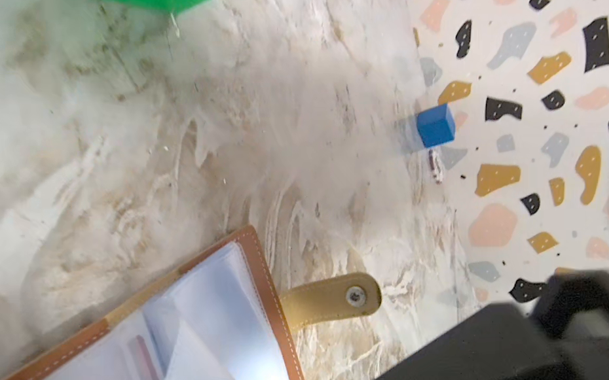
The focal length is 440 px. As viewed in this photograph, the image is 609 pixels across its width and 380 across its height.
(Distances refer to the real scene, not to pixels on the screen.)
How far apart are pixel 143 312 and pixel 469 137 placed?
2.075 feet

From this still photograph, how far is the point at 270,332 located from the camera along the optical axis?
213mm

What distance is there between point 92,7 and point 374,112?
313 millimetres

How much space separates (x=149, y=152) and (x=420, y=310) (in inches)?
13.36

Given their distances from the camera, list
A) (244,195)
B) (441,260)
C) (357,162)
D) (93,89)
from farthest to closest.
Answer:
(441,260) > (357,162) > (244,195) > (93,89)

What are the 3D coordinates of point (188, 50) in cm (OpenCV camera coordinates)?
(-5.7, -6.4, 21.7)

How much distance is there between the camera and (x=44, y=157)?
131 millimetres

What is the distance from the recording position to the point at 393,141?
1.568 feet

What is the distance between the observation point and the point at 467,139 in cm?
71.2

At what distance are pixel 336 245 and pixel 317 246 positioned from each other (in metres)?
0.027

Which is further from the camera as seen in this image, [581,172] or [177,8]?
[581,172]

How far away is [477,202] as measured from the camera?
2.350ft

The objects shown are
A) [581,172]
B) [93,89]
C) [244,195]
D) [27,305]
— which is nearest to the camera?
[27,305]

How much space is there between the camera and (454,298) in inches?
21.84

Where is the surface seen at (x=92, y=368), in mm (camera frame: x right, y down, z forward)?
(-67, 54, 126)

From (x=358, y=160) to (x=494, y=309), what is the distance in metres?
0.257

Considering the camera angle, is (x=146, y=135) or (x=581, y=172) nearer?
(x=146, y=135)

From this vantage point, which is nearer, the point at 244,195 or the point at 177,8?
the point at 177,8

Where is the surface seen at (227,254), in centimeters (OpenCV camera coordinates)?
(-3.5, 2.8, 19.9)

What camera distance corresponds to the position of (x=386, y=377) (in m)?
0.124

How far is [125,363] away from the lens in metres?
0.137

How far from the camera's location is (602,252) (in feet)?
2.222
